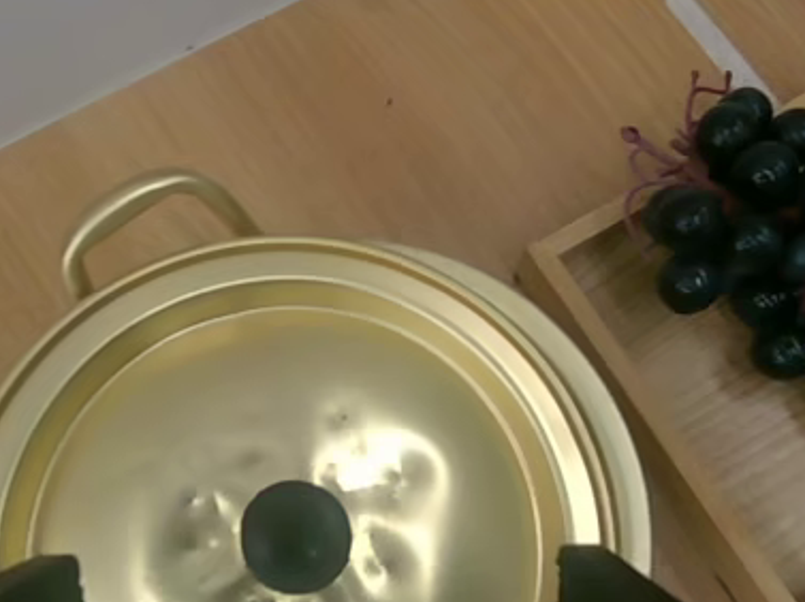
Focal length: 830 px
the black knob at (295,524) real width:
1.0 inches
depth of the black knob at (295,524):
7.4 inches
